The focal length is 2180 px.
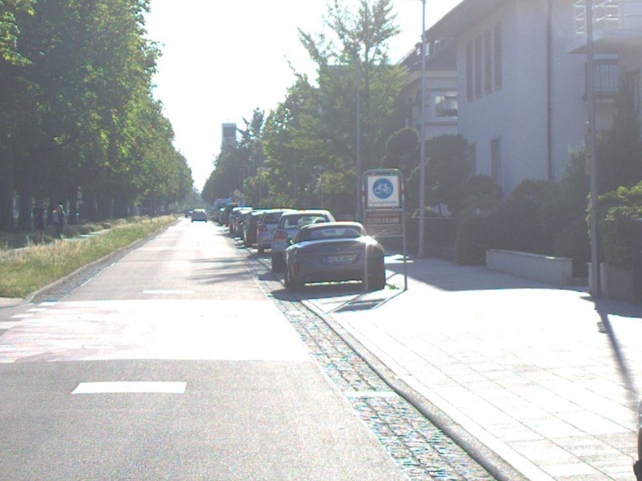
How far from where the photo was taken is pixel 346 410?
17165 mm

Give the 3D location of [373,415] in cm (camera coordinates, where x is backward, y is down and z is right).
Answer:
(-1680, 135, 40)

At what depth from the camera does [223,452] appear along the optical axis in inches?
545

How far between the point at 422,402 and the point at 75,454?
488 centimetres

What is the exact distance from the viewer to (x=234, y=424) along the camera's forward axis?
1576 cm

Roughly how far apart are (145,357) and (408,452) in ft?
28.2

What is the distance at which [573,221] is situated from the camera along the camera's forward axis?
1783 inches

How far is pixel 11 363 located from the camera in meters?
22.1

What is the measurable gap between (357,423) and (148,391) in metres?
2.84

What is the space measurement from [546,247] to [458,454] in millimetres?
28281

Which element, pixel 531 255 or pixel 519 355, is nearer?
pixel 519 355

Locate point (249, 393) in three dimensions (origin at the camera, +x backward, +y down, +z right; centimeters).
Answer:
(-1861, 130, -61)

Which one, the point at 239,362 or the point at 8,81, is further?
the point at 8,81

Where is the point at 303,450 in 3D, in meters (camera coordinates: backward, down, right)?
(-14.05, 1.35, -0.11)

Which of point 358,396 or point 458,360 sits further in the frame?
point 458,360

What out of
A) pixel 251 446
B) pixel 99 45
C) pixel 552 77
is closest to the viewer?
pixel 251 446

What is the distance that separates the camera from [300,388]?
19.0 meters

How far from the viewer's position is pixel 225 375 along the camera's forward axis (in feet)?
67.2

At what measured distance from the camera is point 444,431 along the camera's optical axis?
15.7 metres

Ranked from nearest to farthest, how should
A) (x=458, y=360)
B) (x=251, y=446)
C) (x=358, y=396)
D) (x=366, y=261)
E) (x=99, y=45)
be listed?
(x=251, y=446)
(x=358, y=396)
(x=458, y=360)
(x=366, y=261)
(x=99, y=45)

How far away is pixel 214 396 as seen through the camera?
59.6 feet

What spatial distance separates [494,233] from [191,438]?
33.5m

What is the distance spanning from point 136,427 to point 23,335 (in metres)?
11.0
